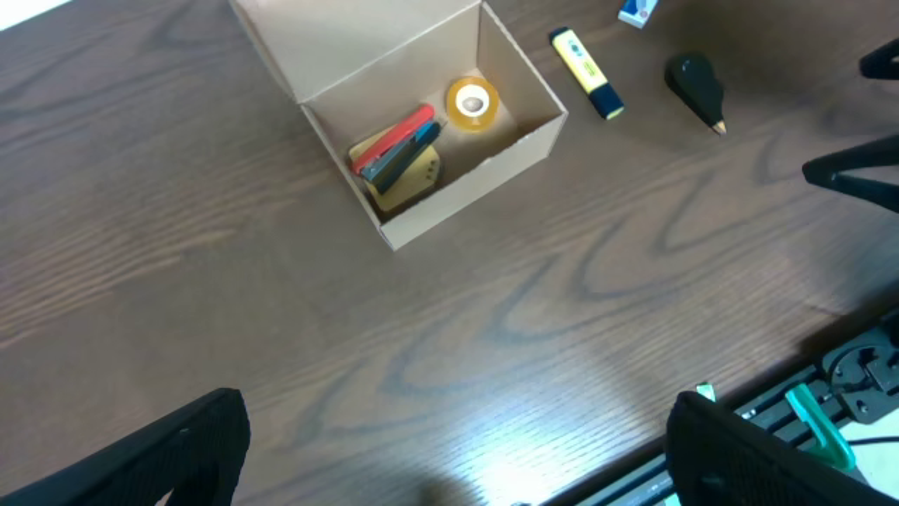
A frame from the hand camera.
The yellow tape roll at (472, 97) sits 0.487 metres from the camera.
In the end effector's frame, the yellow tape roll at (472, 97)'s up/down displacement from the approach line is 0.007 metres up.
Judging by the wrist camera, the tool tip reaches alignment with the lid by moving up.
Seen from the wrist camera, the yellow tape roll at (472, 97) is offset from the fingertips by 0.021 metres to the right.
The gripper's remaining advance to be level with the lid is 0.389 metres.
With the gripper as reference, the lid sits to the left.
